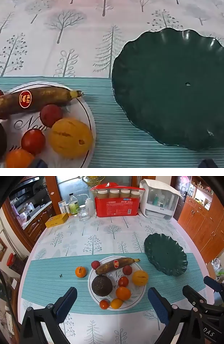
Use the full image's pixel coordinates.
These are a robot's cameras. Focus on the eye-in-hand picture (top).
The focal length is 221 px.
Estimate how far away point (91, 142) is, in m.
0.279
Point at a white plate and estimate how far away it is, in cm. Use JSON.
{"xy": [82, 160], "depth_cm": 28.9}
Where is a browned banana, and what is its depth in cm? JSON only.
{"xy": [28, 100], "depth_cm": 30.1}
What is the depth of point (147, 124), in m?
0.299
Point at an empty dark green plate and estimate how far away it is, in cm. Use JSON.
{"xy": [183, 88], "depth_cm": 34.7}
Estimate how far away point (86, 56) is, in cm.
39.7
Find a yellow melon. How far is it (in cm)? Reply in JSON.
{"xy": [70, 137], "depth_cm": 25.6}
